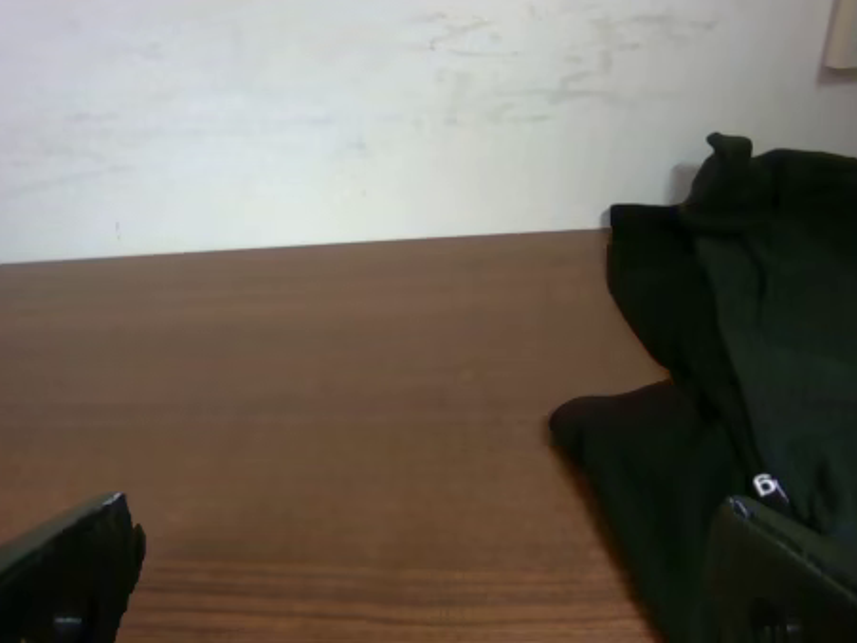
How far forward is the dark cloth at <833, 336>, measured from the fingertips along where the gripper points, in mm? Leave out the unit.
270

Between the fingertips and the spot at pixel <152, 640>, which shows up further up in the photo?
the fingertips

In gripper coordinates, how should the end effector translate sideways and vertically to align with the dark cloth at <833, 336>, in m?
right 0.257 and down 0.109

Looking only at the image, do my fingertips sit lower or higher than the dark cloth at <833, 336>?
lower

